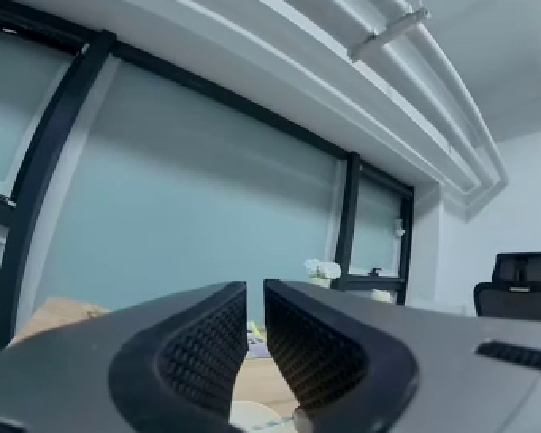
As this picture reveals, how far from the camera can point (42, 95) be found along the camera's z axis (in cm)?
65.2

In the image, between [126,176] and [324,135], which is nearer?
[126,176]

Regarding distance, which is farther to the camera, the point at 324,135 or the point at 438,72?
the point at 324,135

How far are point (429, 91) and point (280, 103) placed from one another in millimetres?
878

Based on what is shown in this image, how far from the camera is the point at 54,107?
0.647 meters

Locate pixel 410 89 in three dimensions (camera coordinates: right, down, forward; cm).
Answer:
(79.0, -65.7, 109.4)

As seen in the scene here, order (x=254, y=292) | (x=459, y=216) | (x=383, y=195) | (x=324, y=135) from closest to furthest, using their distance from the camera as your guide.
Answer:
(x=254, y=292) → (x=324, y=135) → (x=383, y=195) → (x=459, y=216)

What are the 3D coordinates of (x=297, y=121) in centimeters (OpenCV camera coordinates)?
(16.7, -55.5, 132.4)

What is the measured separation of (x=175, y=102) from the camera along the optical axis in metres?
1.005

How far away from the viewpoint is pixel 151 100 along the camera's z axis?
0.940 m

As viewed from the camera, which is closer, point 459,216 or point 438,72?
point 438,72

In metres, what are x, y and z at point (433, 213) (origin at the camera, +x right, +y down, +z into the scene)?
(1.416, 0.030, 1.904)

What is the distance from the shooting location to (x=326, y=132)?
1391 mm

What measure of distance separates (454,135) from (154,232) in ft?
6.604

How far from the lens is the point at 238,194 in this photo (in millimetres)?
1212

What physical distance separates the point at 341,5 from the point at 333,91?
48.9 centimetres

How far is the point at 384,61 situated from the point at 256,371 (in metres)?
1.308

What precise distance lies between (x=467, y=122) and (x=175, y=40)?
186.2 centimetres

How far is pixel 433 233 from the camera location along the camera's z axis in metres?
1.878

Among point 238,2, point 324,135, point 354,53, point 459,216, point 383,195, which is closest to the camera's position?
point 238,2

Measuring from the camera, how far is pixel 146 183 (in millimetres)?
959

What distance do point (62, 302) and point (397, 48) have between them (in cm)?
162.6

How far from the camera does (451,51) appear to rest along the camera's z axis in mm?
1819
